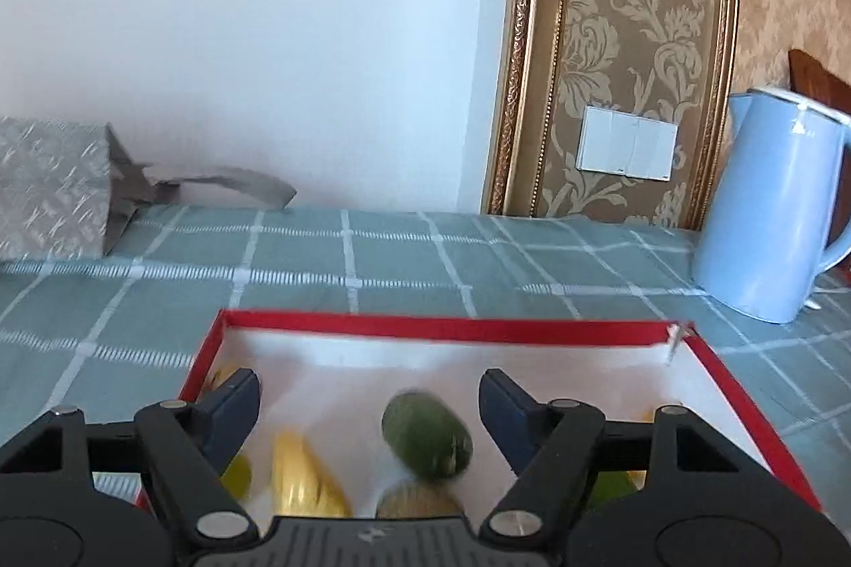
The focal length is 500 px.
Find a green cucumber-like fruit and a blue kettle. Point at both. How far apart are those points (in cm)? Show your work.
Green cucumber-like fruit: at (425, 433), depth ~ 20.2 cm
Blue kettle: at (759, 258), depth ~ 39.5 cm
Gap across the image ~ 38.0 cm
Depth gap = 39.5 - 20.2 = 19.3 cm
Total distance = sqrt(gap across the image**2 + depth gap**2) = sqrt(38.0**2 + 19.3**2) = 42.6 cm
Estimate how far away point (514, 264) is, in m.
0.465
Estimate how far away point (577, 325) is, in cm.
30.4
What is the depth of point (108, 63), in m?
0.597
